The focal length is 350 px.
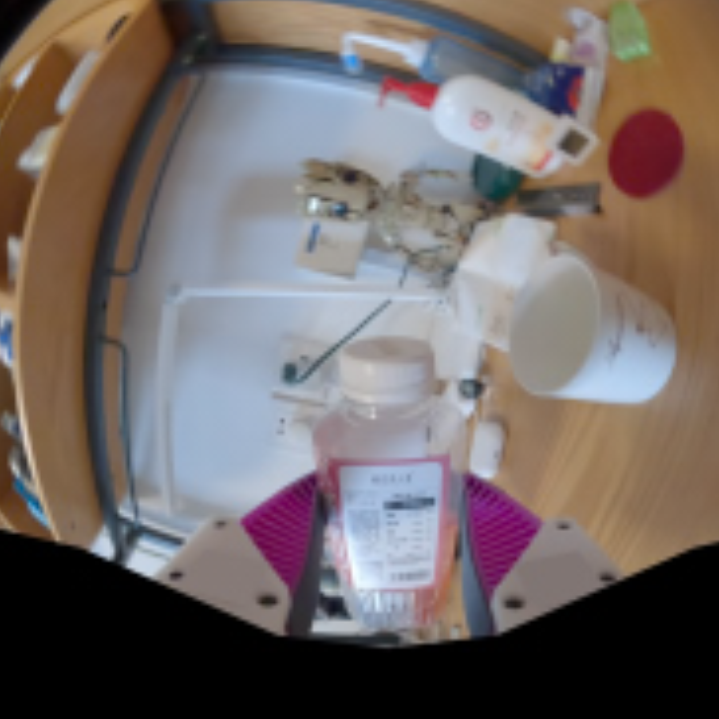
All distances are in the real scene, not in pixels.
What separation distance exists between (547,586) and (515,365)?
141 mm

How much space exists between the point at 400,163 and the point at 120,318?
486 millimetres

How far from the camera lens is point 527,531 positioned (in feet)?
0.306

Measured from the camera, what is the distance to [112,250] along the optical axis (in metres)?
0.328

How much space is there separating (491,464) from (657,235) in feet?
0.838

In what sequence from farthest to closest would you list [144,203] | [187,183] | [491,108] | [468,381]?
[187,183] → [144,203] → [468,381] → [491,108]

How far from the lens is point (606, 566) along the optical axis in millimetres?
62

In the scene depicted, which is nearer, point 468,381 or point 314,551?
point 314,551

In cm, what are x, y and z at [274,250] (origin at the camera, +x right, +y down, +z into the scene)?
(-12.3, -15.2, 46.5)

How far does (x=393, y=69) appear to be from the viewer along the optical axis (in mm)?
378

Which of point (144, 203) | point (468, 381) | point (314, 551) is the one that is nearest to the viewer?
point (314, 551)

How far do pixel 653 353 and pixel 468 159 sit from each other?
1.475 feet

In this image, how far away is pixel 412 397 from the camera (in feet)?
0.387

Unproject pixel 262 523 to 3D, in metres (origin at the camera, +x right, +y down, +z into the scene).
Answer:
(-0.034, 0.056, 0.105)

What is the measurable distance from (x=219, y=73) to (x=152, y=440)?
0.625m

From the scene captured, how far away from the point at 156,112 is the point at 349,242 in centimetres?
33.3

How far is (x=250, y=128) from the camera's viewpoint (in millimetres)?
420

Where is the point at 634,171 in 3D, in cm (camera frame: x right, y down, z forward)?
(20.8, -14.1, 16.9)

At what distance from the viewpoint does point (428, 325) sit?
1.656 feet

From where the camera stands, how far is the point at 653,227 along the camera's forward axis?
0.159 metres

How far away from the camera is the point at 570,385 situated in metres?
0.143

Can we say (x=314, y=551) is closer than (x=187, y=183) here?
Yes
